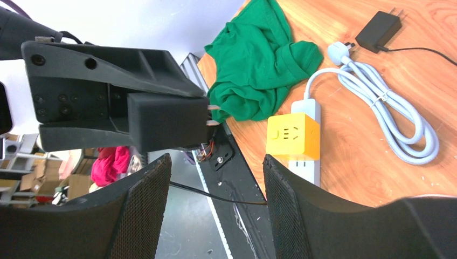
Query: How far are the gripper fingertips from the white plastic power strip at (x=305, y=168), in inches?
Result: 9.8in.
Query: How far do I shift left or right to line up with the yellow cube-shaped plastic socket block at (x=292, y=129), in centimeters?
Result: Right 9.8cm.
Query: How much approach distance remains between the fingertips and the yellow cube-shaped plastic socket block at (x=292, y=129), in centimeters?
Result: 12.8cm.
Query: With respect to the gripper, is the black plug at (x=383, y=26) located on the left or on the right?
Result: Right.
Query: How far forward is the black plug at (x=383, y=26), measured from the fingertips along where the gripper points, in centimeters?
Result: 24.7cm.
